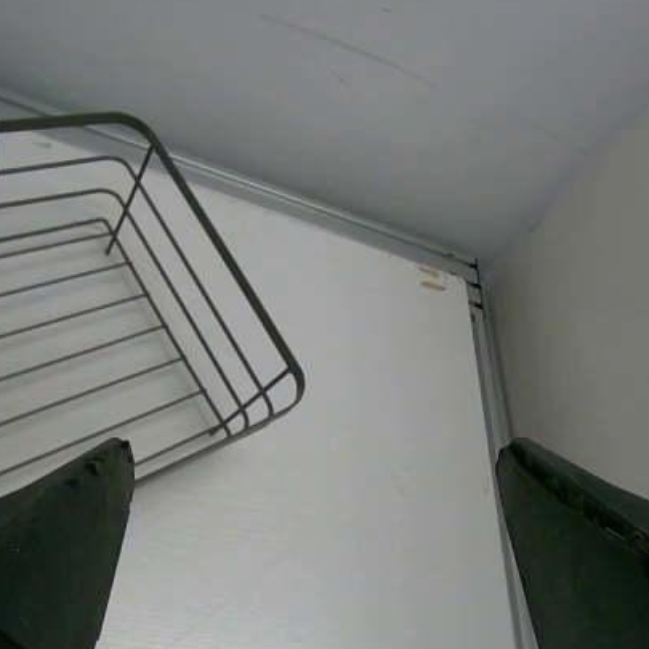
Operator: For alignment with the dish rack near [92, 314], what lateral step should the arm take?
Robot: 16.9 centimetres to the left
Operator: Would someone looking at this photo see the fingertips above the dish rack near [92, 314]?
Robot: No
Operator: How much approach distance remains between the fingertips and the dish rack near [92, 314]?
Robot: Approximately 25.6 centimetres
